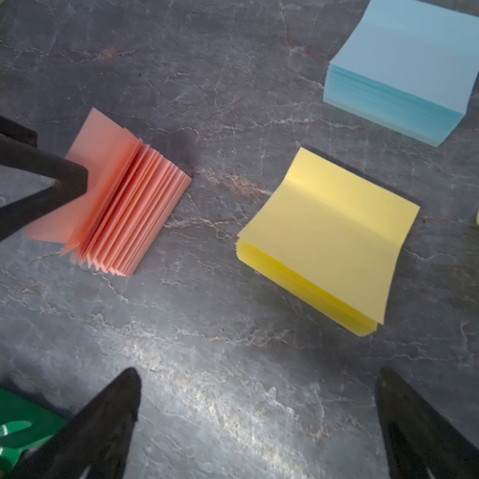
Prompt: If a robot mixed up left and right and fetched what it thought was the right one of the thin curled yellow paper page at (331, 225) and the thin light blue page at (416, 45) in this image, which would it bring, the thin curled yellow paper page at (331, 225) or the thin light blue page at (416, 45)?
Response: The thin curled yellow paper page

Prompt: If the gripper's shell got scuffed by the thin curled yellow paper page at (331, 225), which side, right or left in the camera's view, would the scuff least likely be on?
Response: Left

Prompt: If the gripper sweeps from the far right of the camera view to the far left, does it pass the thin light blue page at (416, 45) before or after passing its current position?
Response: Before

